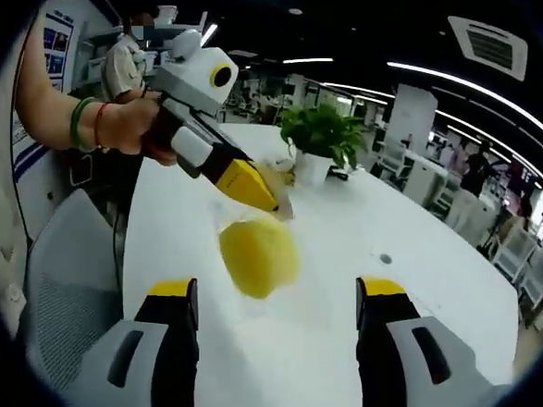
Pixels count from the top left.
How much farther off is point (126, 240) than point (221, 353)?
It's 13.8 cm deeper.
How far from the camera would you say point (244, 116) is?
The depth is 526.2 cm.
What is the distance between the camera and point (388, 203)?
Around 75.1 cm.
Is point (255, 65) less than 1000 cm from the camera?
Yep.
